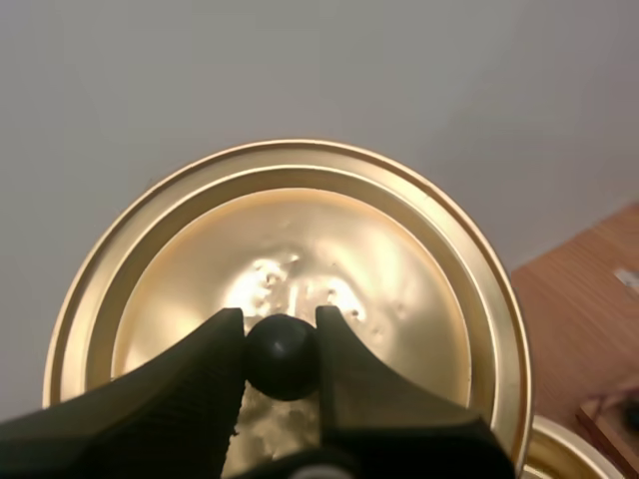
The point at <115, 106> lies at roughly 20.0 centimeters from the camera.
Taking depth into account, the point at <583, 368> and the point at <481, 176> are 19.9 centimeters apart.
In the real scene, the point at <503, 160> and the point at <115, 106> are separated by 29.4 centimeters, point to point.
